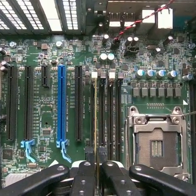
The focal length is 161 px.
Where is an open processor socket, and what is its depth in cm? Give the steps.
Position in the image: (156, 143)
Edges: (133, 145), (187, 141)
Span in the image = √((187 - 133)² + (145 - 141)²) = 54 px
Actual span ≈ 6.7 cm
Depth = focal length · actual span / span in the image = 161 · 6.7 / 54 = 20.0 cm
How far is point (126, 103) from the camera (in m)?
0.20
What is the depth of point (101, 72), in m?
0.18
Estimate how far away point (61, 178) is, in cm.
9.4
